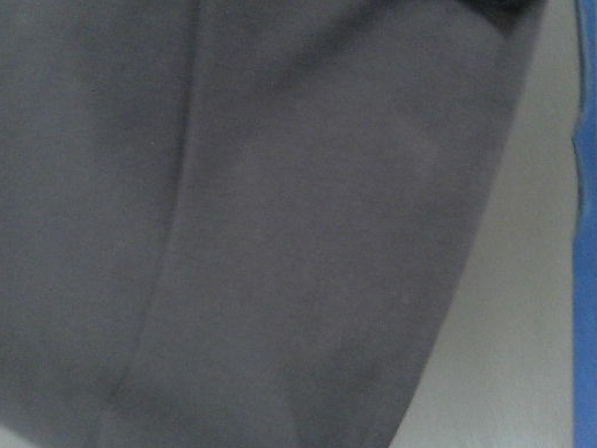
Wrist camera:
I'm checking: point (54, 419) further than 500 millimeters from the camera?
no
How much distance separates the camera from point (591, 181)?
212 millimeters
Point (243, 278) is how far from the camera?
217 millimeters
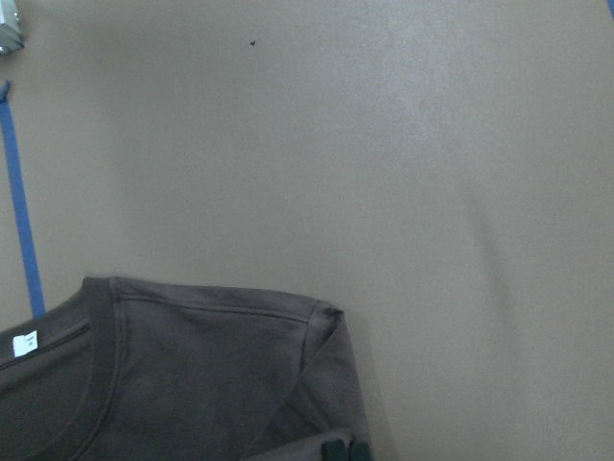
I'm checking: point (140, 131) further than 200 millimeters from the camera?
yes
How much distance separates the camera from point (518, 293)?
252 millimeters
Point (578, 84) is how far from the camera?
257 millimeters
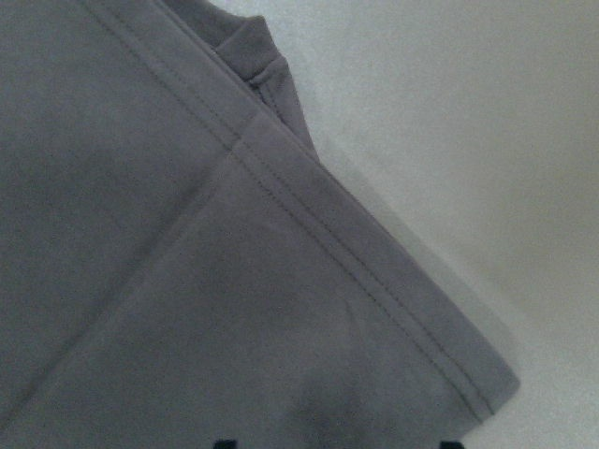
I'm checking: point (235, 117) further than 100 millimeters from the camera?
yes
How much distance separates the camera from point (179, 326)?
167 millimeters
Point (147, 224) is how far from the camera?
167 millimeters
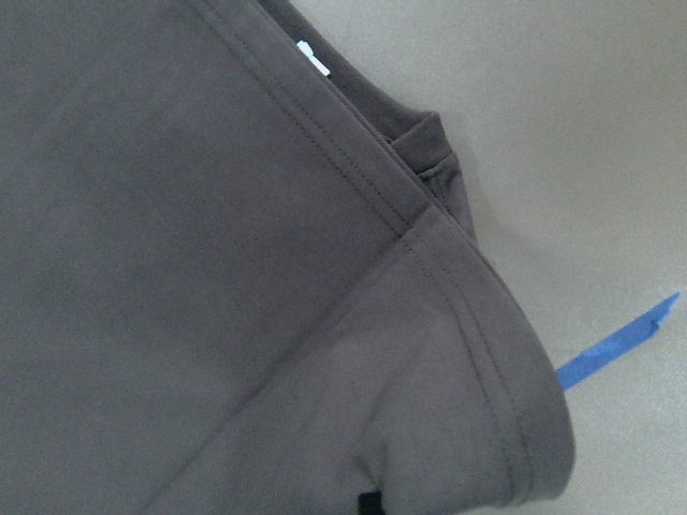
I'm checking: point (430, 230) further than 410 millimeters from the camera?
no
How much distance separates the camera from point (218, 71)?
217 millimeters
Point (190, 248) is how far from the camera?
227 millimeters
